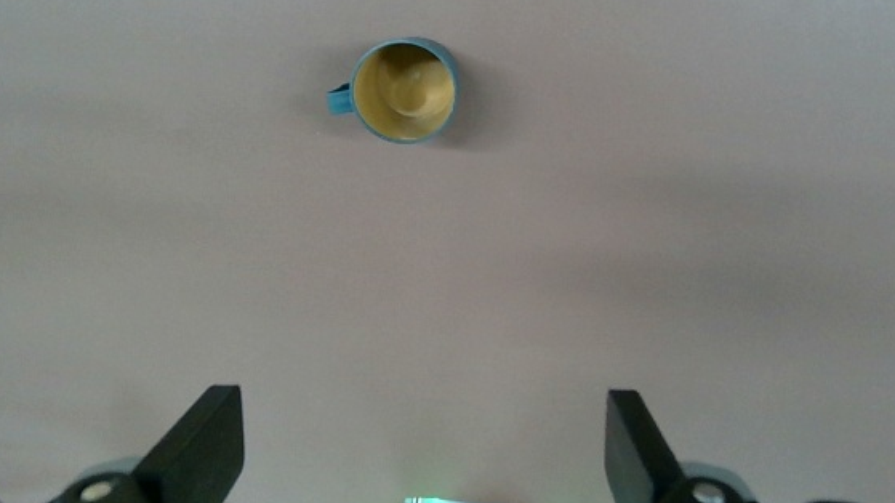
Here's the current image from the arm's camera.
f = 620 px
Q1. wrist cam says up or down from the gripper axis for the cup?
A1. up

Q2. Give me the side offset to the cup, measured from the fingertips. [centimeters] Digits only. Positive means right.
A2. -5.1

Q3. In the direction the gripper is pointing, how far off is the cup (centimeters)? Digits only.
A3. 42.7

